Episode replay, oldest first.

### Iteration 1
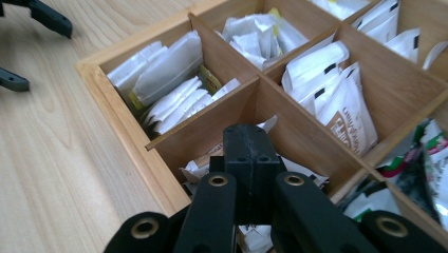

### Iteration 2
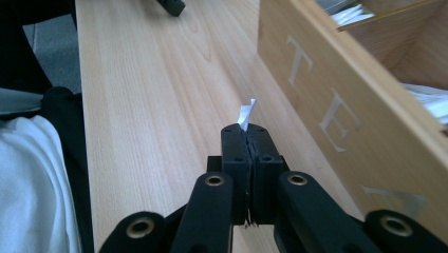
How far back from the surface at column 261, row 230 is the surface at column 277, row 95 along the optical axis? Around 5.4cm.
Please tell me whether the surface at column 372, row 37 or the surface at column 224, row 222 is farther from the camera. The surface at column 372, row 37.
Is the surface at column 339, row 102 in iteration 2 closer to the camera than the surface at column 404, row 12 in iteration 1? Yes.
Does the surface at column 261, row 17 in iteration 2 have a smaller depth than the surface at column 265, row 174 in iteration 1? No.
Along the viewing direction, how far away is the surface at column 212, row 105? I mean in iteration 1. Around 11.9cm.
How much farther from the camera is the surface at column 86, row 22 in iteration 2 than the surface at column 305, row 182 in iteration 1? 20.8cm.
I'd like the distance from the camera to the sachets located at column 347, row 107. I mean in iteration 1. Around 13.8cm.
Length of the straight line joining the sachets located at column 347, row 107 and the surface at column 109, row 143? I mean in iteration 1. Around 18.3cm.
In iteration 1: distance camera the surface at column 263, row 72 Around 12.9cm.
